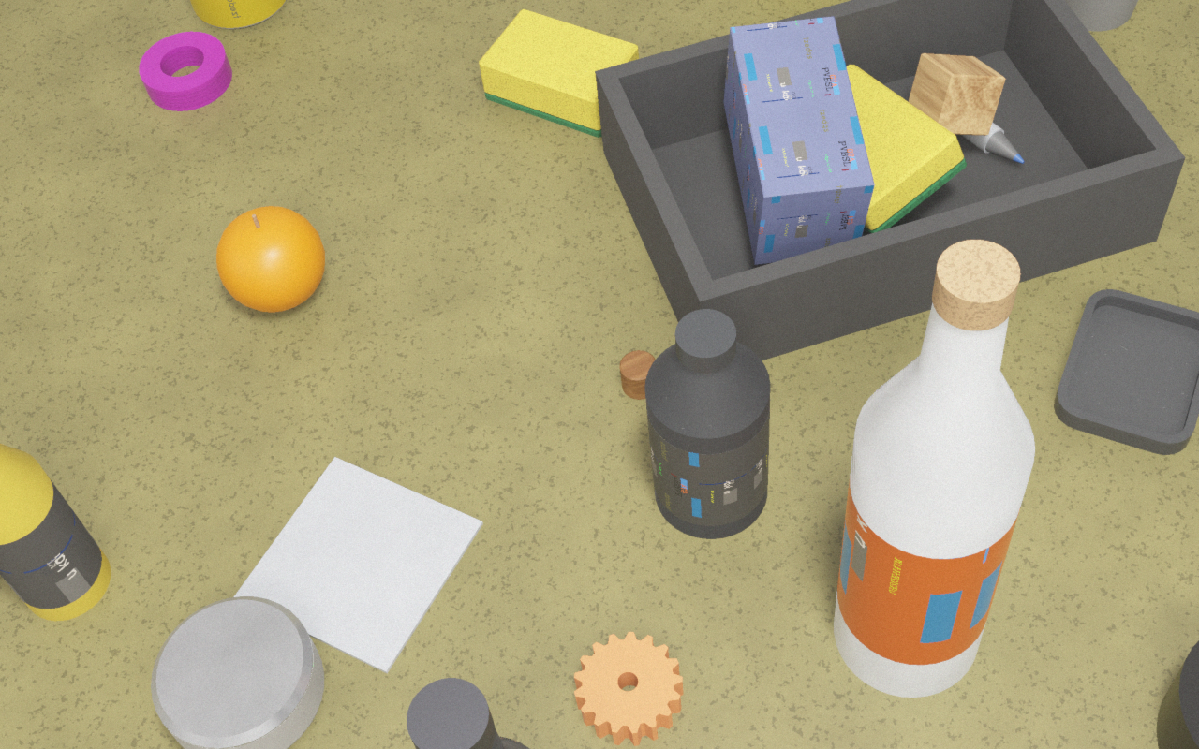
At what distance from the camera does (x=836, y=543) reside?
82.5cm

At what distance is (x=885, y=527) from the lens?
0.65 metres

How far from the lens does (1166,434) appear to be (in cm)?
84.5

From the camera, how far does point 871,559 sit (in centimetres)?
67.6

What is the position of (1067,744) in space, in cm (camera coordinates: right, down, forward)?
(23.5, 18.6, 74.8)

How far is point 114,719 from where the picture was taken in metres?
0.80

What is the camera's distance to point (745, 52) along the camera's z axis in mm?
891

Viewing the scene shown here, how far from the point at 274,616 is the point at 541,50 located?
44.3 centimetres

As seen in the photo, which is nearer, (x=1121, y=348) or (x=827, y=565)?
(x=827, y=565)

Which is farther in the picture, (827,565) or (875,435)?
(827,565)

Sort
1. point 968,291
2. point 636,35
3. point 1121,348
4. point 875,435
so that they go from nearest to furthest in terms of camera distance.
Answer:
point 968,291
point 875,435
point 1121,348
point 636,35

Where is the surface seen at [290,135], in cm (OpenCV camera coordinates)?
(-21.7, -16.8, 104.5)

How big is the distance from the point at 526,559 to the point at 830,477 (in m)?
0.18

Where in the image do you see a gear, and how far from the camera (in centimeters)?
(634, 704), 76.1 centimeters

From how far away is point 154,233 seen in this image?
100.0 centimetres

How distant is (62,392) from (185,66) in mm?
291

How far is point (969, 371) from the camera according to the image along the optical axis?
22.54 inches

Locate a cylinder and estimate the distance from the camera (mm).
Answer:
(635, 373), 876 mm

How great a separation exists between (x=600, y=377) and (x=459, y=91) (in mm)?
274
